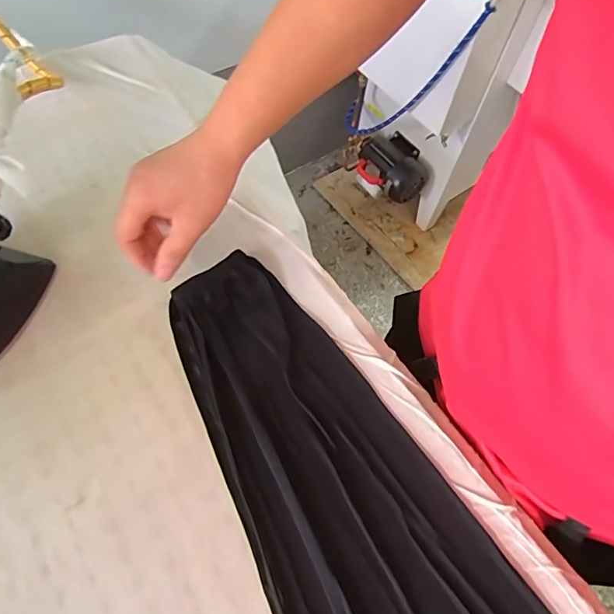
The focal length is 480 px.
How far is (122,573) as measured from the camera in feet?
1.186

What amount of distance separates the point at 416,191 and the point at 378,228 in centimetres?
22.6

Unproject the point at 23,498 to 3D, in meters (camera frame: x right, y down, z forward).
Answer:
(-0.219, 0.148, 0.384)

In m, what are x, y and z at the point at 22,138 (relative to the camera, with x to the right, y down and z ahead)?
(-0.336, -0.199, 0.574)

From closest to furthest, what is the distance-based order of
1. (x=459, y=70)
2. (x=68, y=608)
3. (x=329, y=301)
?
(x=68, y=608)
(x=329, y=301)
(x=459, y=70)

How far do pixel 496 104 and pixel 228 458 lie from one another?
1202 mm

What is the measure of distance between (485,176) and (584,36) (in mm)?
165

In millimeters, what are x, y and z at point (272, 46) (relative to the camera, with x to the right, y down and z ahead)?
(-26, -197, 358)

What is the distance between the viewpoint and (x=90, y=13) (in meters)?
1.018

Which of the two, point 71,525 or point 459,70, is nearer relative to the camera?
point 71,525

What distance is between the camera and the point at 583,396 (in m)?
0.259

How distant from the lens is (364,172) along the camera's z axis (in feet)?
4.874

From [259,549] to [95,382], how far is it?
8.00 inches

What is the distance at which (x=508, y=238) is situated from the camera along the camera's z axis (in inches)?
11.94

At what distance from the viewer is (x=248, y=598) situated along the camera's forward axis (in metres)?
0.358

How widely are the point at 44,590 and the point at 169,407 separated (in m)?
0.150

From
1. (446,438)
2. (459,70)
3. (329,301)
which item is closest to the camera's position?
(446,438)

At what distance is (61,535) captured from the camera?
0.373 meters

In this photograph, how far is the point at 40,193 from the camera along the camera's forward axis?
1.749 feet

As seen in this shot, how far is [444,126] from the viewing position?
45.55 inches

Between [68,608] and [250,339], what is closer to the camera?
[68,608]

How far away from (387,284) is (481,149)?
0.502 metres

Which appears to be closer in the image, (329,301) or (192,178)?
(192,178)
